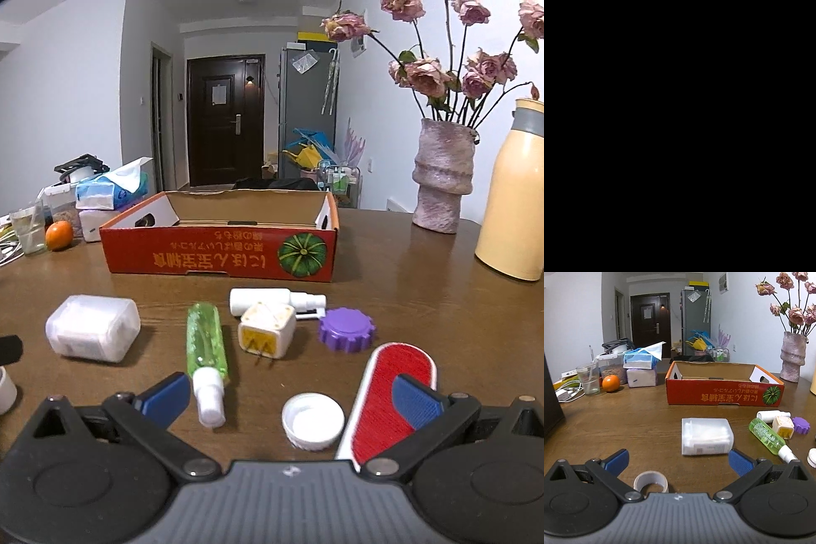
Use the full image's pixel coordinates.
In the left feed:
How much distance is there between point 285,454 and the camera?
18.0 centimetres

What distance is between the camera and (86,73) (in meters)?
2.050

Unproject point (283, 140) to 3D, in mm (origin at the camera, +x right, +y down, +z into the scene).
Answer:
(97, -1309, 2891)

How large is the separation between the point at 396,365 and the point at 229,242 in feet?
0.798

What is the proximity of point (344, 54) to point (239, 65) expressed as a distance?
2.265 meters

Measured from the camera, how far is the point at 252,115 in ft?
14.097

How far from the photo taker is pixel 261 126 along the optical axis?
4383mm

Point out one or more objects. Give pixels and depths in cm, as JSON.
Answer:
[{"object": "green bottle", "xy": [206, 344], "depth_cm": 24.2}, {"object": "white spray bottle", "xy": [267, 300], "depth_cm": 30.6}, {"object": "cream jug", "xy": [526, 192], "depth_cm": 35.8}, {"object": "red lint brush", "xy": [394, 359], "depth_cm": 22.0}, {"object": "plug cube", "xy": [267, 331], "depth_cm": 25.4}, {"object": "red cardboard box", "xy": [217, 257], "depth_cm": 39.1}]

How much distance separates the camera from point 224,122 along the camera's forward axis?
14.233 ft

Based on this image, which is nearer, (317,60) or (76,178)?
(76,178)

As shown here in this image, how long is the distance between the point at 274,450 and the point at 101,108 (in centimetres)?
305.2

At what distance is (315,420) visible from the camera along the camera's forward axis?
18.9 centimetres

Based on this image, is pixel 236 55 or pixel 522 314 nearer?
pixel 522 314

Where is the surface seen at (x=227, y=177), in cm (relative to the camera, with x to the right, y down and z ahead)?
(-70.8, -148.1, 472.6)

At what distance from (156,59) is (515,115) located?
4.024 m

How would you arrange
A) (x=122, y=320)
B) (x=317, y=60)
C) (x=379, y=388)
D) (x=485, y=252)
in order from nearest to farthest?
(x=379, y=388)
(x=122, y=320)
(x=485, y=252)
(x=317, y=60)

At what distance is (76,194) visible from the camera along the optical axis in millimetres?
521

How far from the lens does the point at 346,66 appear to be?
223.9 cm
